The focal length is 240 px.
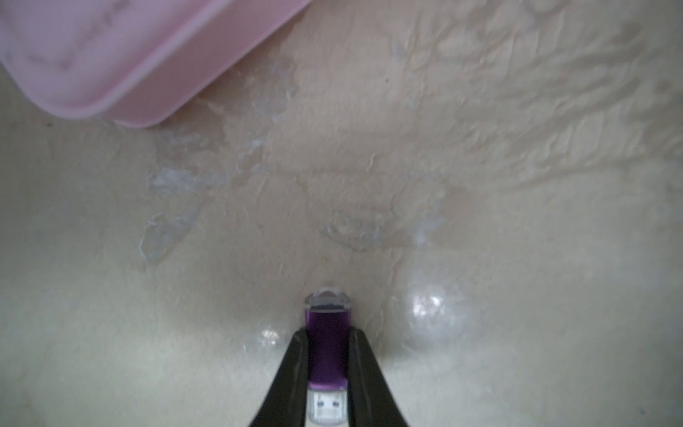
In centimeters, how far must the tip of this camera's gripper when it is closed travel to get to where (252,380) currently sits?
3.6

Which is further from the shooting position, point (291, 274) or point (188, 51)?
point (291, 274)

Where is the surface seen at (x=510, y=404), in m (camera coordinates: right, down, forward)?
(0.069, 0.071, 0.092)

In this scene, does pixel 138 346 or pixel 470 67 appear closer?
pixel 470 67

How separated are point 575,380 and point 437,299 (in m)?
0.060

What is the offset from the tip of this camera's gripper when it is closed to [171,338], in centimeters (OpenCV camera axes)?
(-6.5, -0.1, 0.1)

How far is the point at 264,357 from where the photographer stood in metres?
0.094

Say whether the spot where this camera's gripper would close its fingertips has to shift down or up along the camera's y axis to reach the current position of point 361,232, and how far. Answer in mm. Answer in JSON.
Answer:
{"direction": "up", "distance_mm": 42}

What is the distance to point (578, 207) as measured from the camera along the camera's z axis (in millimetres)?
78

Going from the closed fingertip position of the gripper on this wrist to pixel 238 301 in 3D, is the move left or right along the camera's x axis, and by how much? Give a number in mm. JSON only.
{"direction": "left", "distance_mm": 36}

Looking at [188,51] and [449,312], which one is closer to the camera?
[188,51]

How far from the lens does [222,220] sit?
8.7cm

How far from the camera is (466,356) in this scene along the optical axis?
8.9cm

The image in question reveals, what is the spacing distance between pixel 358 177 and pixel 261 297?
55 millimetres

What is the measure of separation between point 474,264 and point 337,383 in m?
0.061

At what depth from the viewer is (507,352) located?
0.088 metres

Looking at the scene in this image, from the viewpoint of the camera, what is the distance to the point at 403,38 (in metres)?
0.072

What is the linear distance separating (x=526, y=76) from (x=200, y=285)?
129 mm

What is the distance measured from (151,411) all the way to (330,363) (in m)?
0.087

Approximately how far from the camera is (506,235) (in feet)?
0.266

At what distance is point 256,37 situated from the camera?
73 millimetres

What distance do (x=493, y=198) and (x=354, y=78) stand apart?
59mm

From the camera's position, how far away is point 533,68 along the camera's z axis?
72 mm

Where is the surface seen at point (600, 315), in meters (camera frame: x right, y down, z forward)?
(0.094, 0.035, 0.083)

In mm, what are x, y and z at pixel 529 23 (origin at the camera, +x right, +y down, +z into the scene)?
(58, -51, 70)
